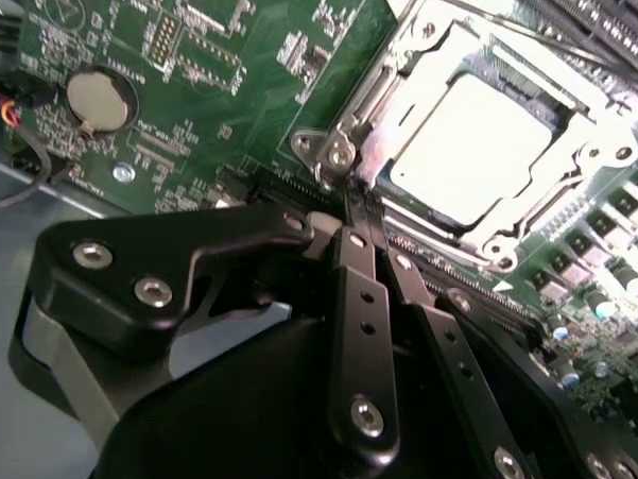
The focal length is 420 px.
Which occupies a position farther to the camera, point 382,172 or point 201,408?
point 382,172

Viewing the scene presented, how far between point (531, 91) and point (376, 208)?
62mm

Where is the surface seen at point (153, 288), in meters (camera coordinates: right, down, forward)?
(-0.029, 0.008, 0.073)

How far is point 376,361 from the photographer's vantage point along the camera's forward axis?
7.5cm

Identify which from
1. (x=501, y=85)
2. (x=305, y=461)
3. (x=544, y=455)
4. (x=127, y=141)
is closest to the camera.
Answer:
(x=305, y=461)

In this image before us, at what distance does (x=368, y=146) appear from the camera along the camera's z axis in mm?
139

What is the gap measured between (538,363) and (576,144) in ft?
0.309

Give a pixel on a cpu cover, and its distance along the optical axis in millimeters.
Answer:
(542, 200), 148 millimeters

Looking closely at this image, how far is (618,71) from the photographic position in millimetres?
126

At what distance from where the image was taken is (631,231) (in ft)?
0.502

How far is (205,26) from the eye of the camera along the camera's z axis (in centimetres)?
12.9

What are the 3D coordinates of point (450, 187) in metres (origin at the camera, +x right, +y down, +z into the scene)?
(0.046, -0.018, 0.145)

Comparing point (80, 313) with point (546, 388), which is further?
point (546, 388)

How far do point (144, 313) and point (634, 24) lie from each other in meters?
0.149

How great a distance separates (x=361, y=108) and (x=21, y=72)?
0.113m

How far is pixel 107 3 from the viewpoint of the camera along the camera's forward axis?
0.127 meters

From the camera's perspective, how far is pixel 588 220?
157mm

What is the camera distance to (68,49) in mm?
136
